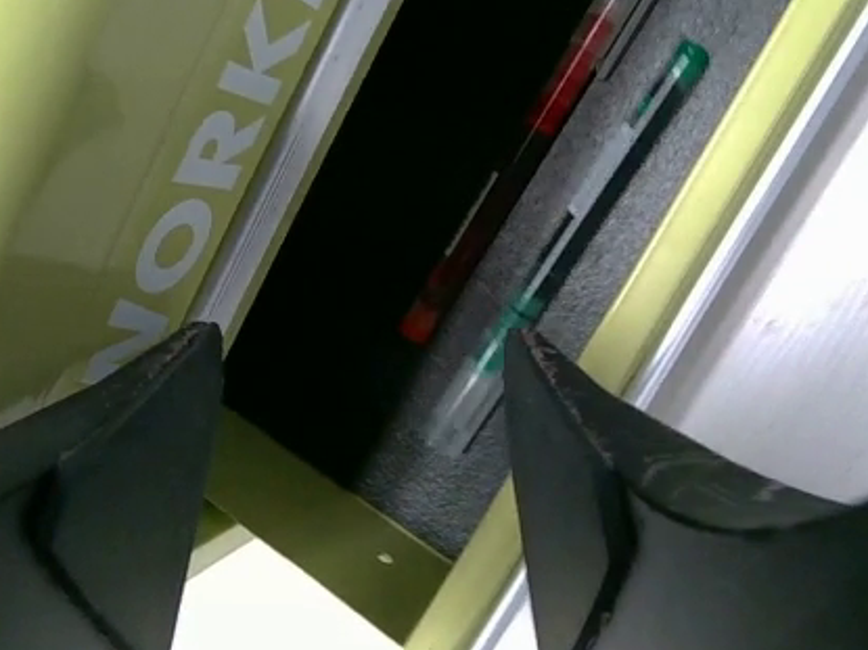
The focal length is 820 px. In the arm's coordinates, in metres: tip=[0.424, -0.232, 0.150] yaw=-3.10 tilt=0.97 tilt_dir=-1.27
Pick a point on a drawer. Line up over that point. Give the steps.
Drawer: pixel (777, 103)
Spot straight below the gripper: (500, 321)
Gap right in the image ≈ 0.075 m
Gap up in the image ≈ 0.050 m
Image right, in the arm's axes = (cos(yaw), sin(yaw)) = (cos(-3.10), sin(-3.10)) = (-0.999, -0.042)
Image up, in the arm's axes = (-sin(yaw), cos(yaw)) = (0.042, -0.999)
Move = gap right * image right + gap up * image up = 0.075 * (-0.999, -0.042) + 0.050 * (0.042, -0.999) = (-0.073, -0.053) m
New position = tip + move = (0.424, -0.232) + (-0.073, -0.053) = (0.351, -0.285) m
Length of the move = sqrt((-0.073)^2 + (-0.053)^2) = 0.090 m
Already lined up (within 0.02 m)? 0.090 >= 0.02, so no
